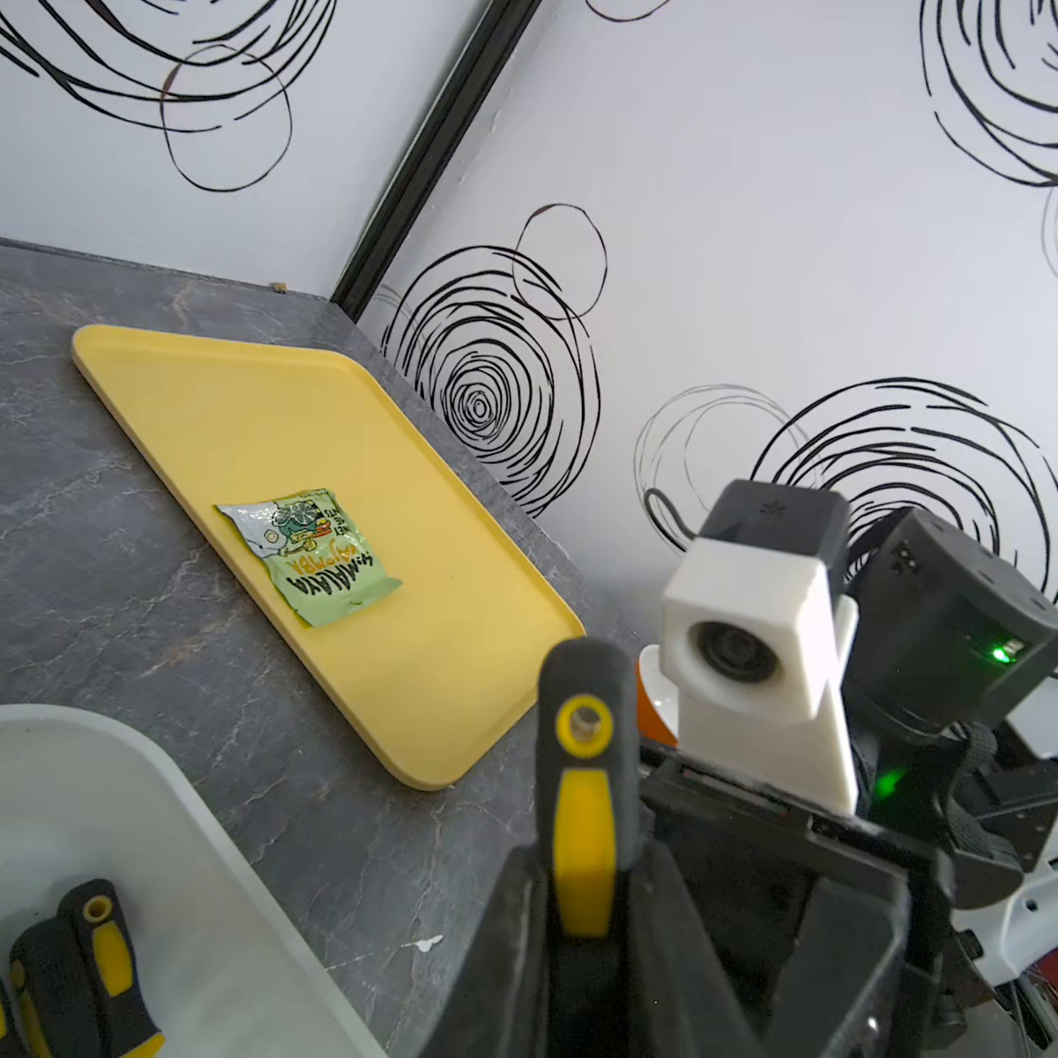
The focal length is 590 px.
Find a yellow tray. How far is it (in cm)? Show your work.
Location: (251, 424)
Edges: (187, 337), (509, 726)
Apparent size = √((509 − 187)² + (726 − 337)²) = 505 px
Actual size ≈ 37.9 cm
Distance = focal length × actual size ÷ apparent size = 590 × 37.9 ÷ 505 = 44.3 cm
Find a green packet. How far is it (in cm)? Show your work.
Location: (328, 575)
Edges: (270, 576), (348, 516)
Apparent size = √((348 − 270)² + (576 − 516)²) = 98 px
Actual size ≈ 7.0 cm
Distance = focal length × actual size ÷ apparent size = 590 × 7.0 ÷ 98 = 42.1 cm
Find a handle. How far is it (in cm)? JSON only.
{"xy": [93, 912], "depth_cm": 21.4}
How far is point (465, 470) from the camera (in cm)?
66.1
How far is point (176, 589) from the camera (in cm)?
33.4
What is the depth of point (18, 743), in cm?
20.7
